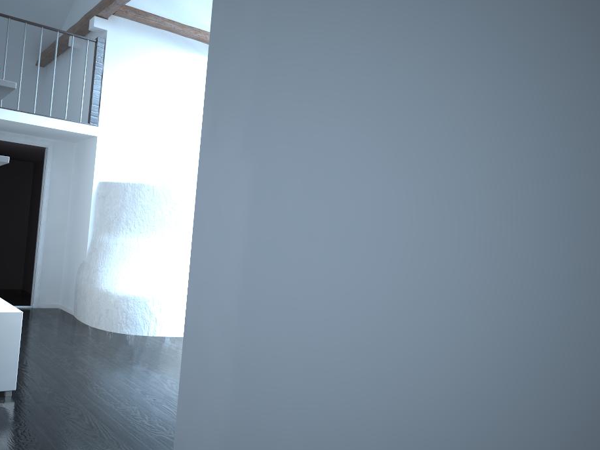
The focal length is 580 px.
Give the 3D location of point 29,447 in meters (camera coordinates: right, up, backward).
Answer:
(-1.26, -1.04, -2.72)

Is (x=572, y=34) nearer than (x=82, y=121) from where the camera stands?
Yes

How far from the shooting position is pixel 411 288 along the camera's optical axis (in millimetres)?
517

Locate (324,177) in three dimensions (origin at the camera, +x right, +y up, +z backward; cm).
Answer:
(3, 5, -63)

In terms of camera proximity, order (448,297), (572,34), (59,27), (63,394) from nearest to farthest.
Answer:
(572,34), (448,297), (63,394), (59,27)

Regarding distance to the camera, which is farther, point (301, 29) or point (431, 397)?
point (301, 29)

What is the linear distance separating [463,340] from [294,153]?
1.01 ft

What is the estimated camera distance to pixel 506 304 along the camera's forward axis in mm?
440

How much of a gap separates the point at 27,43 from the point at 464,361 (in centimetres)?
961

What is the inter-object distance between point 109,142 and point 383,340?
6.84m

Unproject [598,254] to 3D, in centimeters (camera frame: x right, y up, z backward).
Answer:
(20, -2, -39)

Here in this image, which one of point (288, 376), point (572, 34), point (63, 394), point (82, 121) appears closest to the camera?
point (572, 34)

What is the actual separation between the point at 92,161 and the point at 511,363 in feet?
22.9

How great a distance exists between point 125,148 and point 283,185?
669 cm

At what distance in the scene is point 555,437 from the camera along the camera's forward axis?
0.40 metres

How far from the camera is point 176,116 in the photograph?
24.2 feet

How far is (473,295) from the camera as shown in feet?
1.52

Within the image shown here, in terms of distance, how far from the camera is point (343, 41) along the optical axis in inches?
24.6

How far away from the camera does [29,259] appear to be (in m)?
8.97

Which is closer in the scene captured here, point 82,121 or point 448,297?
point 448,297

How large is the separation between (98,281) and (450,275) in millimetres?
6236

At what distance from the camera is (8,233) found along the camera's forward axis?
29.7 ft

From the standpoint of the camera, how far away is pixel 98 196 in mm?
6782
